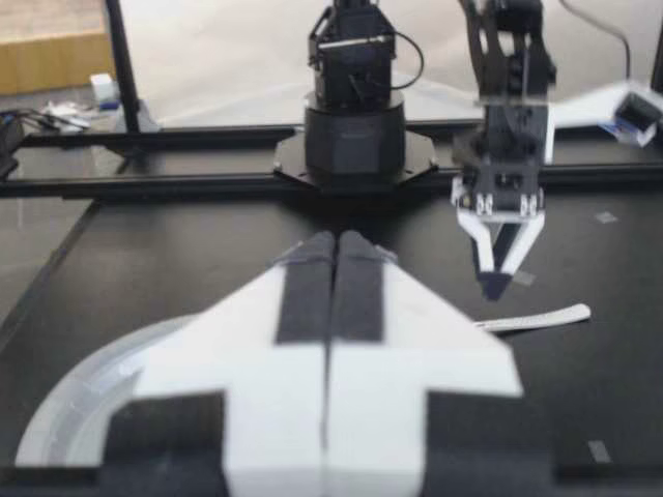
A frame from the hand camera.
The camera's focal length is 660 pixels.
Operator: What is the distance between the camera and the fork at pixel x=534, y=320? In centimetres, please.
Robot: 54.9 cm.
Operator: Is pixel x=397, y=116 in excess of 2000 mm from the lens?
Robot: No.
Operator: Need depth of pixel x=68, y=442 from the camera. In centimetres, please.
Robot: 44.6 cm.
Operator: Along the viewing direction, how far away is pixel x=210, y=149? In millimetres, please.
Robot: 919 mm.
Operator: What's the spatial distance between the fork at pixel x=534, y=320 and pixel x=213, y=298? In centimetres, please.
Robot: 27.8 cm.
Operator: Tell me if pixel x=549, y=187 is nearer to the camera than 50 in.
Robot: Yes.
